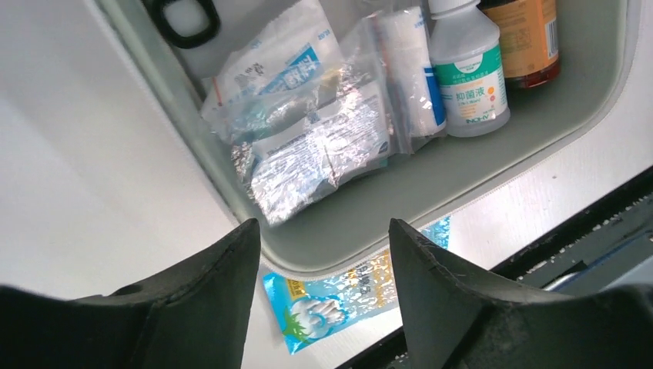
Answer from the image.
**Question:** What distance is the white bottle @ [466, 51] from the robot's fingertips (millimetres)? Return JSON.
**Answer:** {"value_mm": 143}

